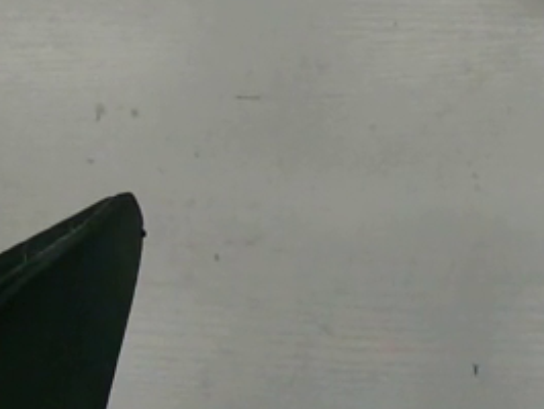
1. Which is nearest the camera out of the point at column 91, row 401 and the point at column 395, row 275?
point at column 91, row 401
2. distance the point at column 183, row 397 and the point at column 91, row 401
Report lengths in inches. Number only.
8.6
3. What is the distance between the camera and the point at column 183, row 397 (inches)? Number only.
13.6
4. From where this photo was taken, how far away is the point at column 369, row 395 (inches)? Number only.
13.0
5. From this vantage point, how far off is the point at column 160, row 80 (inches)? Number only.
13.2
